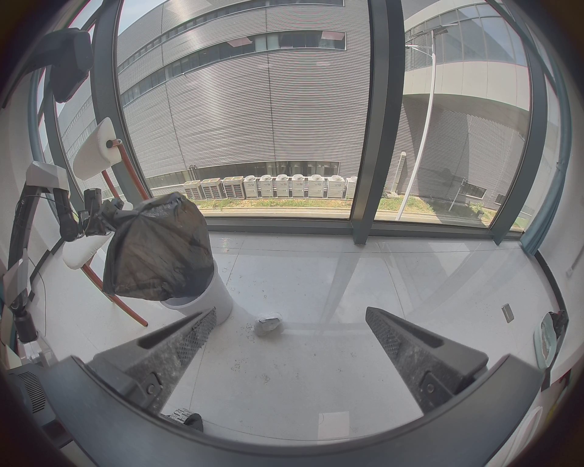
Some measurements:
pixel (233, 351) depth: 48.1 cm
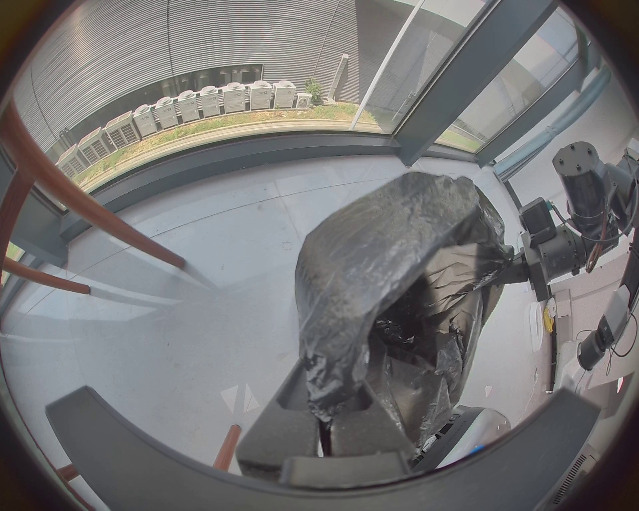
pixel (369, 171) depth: 65.2 cm
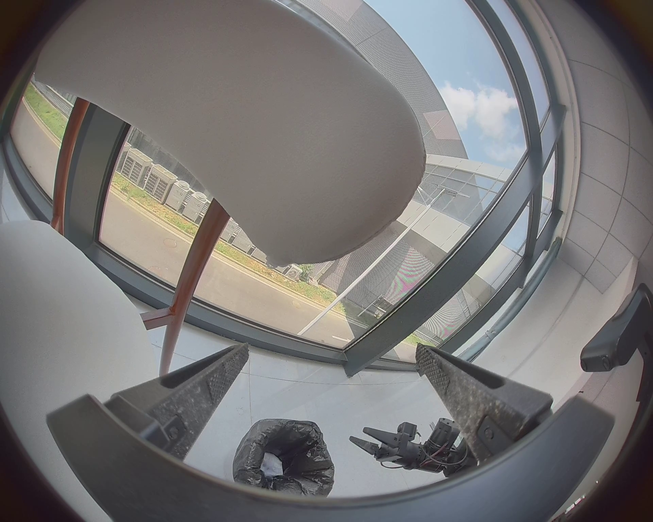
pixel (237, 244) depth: 57.5 cm
